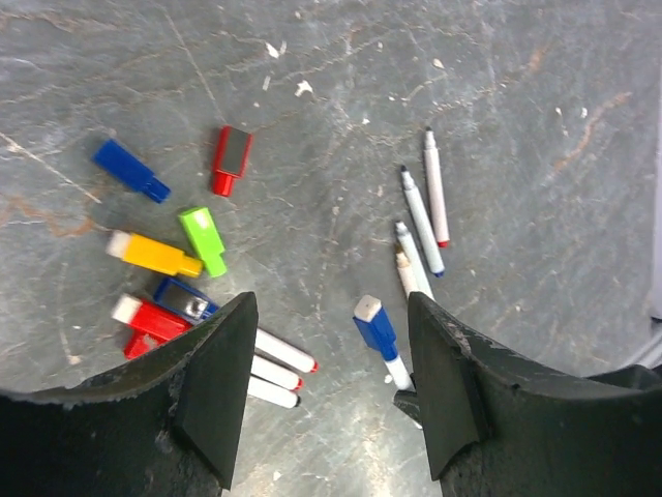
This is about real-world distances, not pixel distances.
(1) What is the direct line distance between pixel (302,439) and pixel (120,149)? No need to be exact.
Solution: 20 cm
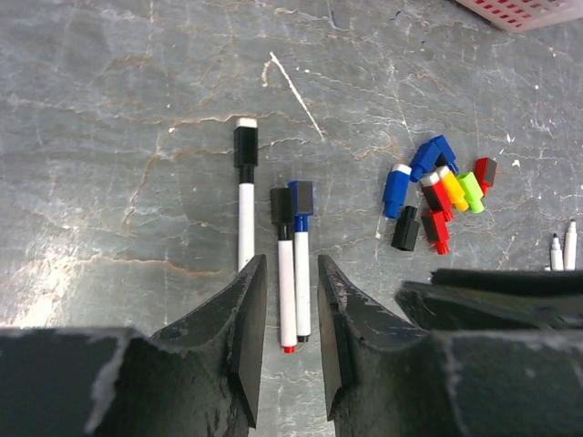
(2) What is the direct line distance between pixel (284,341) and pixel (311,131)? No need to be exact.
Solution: 14 cm
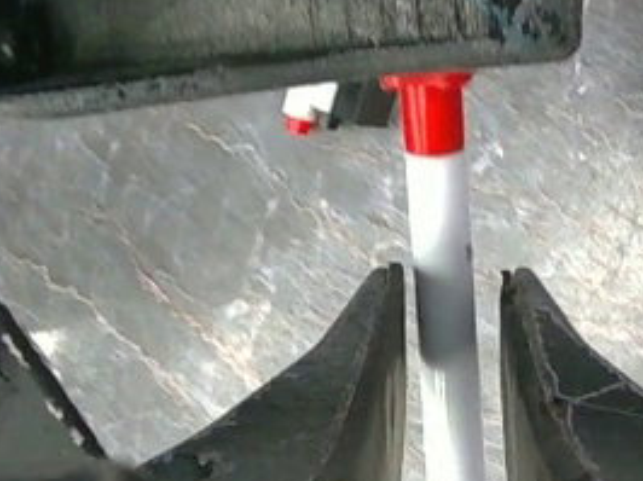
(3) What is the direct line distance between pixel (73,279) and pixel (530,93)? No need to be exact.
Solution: 20 cm
